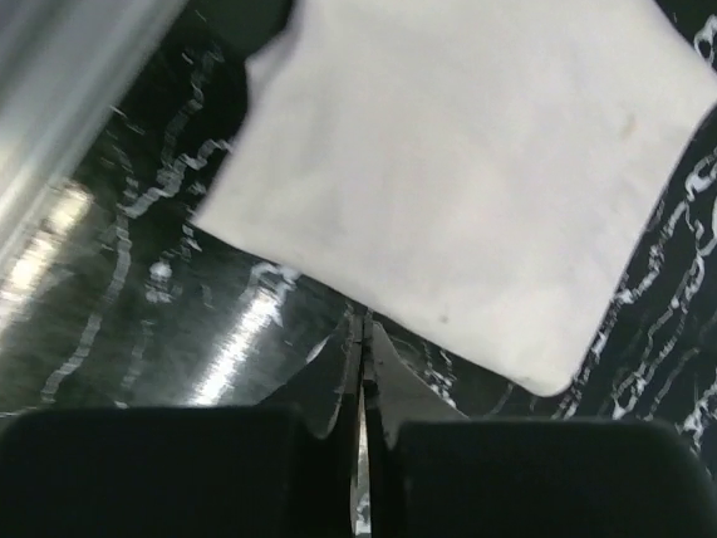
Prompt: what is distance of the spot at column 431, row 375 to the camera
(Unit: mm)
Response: 299 millimeters

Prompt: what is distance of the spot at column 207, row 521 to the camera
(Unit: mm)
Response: 30 millimeters

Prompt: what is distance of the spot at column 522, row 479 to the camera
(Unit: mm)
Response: 32 millimeters

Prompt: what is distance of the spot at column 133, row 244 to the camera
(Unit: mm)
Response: 222 millimeters

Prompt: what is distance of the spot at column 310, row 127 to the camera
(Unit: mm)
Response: 238 millimeters

